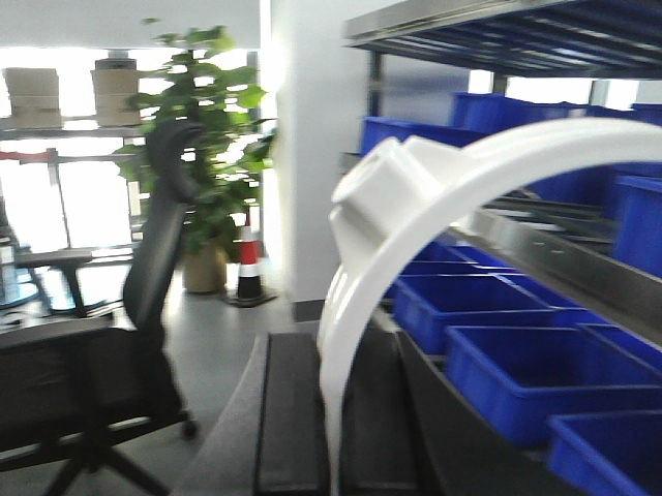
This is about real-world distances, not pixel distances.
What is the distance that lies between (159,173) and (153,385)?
24.37 inches

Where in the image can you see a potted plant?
(208,124)

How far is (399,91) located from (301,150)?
0.55 m

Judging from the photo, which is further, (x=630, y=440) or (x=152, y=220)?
(x=152, y=220)

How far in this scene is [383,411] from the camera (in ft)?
0.28

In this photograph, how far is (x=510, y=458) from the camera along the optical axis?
2.79 inches

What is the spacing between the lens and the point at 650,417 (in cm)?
102.0

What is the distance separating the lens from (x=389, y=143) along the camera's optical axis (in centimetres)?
9.6

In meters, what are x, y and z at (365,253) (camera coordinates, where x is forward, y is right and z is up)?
(0.095, 0.007, -0.004)

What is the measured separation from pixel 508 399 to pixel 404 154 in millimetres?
1063

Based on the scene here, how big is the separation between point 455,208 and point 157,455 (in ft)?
6.54

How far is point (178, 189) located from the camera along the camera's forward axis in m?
1.42

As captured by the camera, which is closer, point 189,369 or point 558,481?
point 558,481

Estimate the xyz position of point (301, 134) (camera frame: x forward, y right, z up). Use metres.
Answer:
(2.439, -0.133, 0.451)

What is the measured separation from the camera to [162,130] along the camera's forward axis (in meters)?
1.50

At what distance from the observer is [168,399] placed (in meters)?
1.53

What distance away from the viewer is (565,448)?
1.00m

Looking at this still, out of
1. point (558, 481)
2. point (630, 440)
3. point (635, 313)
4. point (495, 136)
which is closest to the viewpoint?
point (558, 481)
